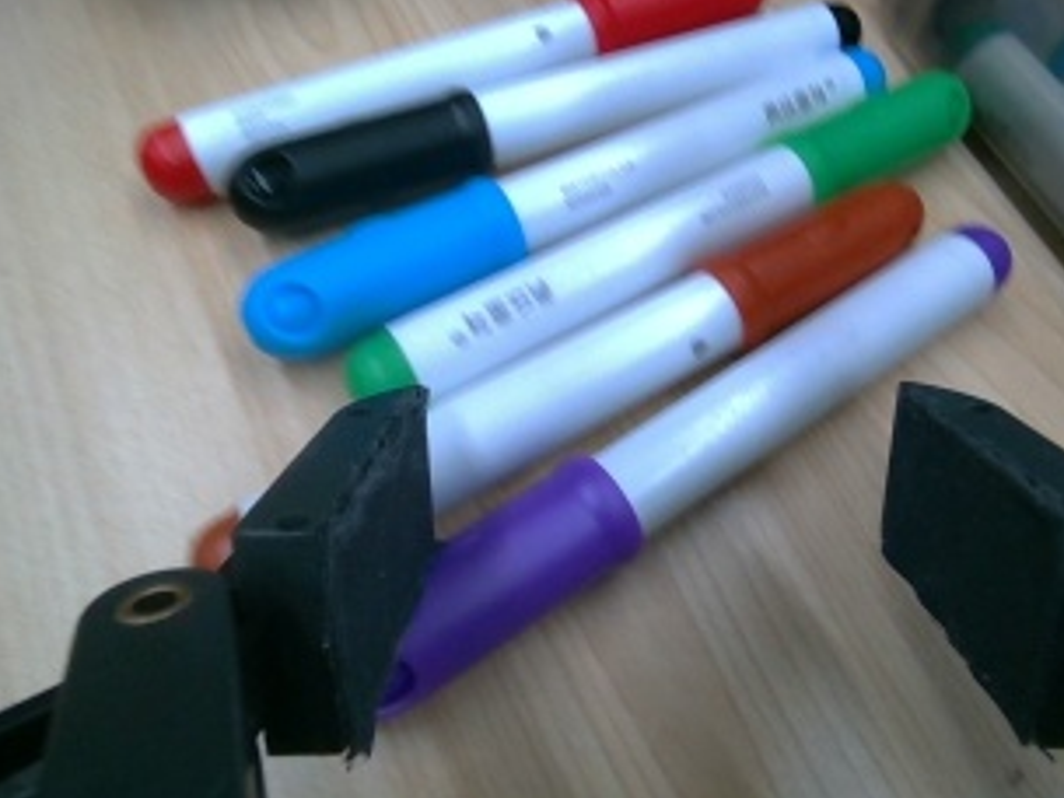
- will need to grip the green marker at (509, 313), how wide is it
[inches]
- Around 0.5 inches
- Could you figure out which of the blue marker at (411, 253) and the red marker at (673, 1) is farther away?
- The red marker
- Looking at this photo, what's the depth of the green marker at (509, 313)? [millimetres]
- Around 121 millimetres
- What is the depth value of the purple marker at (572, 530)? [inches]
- Around 4.1 inches
